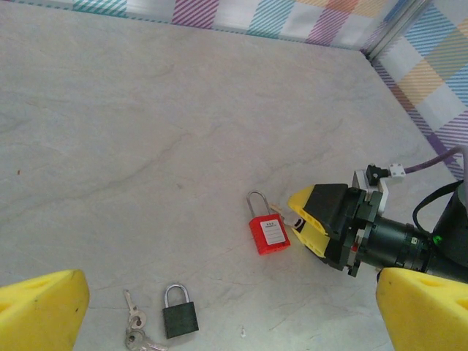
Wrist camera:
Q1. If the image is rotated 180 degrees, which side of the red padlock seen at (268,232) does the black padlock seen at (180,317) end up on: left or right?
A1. right

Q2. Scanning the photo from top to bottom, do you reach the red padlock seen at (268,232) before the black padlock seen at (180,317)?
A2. yes

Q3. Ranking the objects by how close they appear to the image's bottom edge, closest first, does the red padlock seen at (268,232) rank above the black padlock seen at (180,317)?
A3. no

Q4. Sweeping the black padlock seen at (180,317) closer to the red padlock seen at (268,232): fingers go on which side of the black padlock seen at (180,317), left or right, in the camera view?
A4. left

